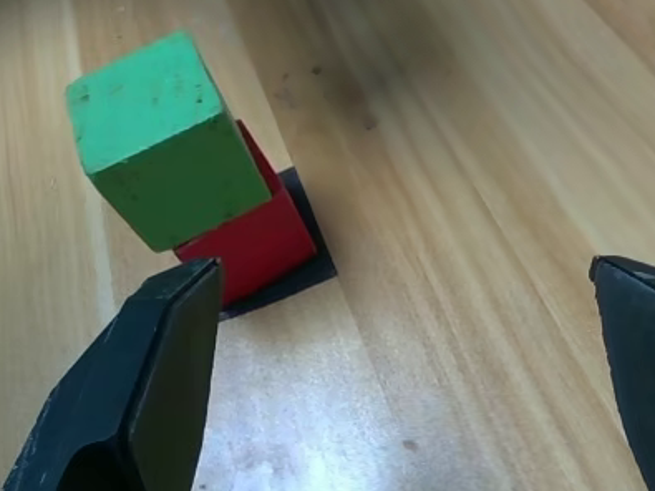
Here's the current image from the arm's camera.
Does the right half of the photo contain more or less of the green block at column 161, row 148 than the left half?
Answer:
less
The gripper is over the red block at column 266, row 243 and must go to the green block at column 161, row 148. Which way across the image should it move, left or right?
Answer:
left
